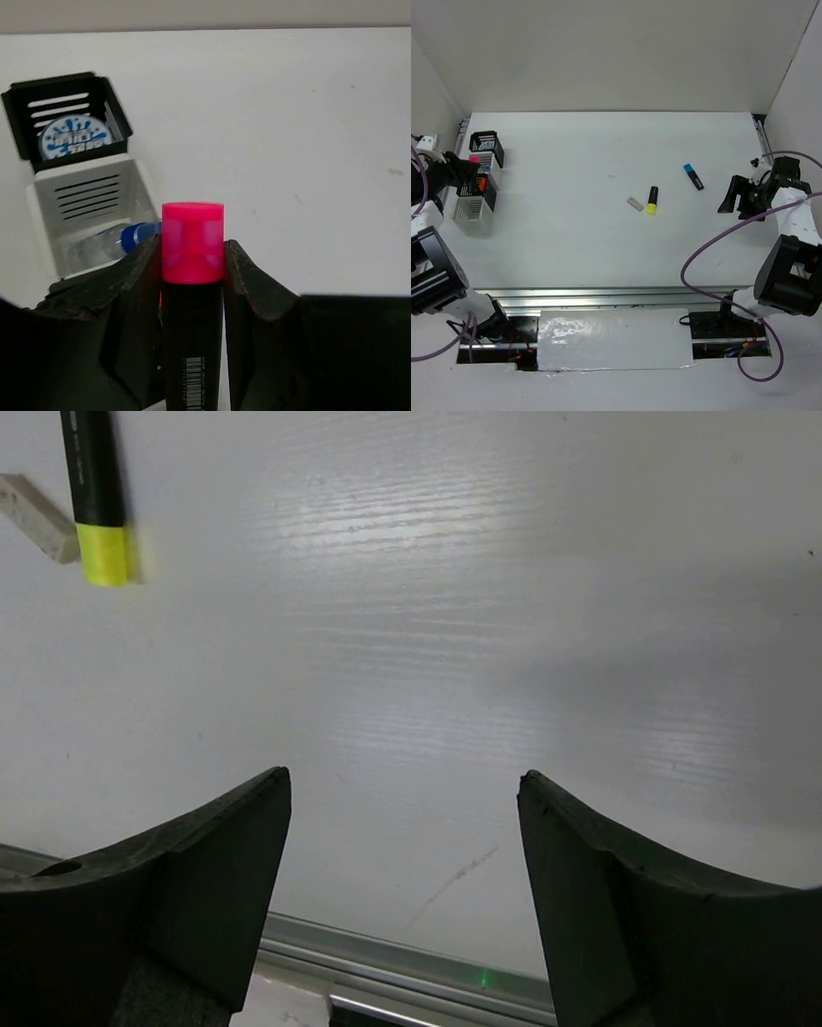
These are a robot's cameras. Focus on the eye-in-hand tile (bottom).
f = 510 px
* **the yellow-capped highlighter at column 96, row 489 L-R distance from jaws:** 16 cm left
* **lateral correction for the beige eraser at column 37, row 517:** left
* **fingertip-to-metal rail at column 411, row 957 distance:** 22 cm
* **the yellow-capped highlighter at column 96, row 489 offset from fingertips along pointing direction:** 17 cm
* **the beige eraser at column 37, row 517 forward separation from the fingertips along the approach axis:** 19 cm
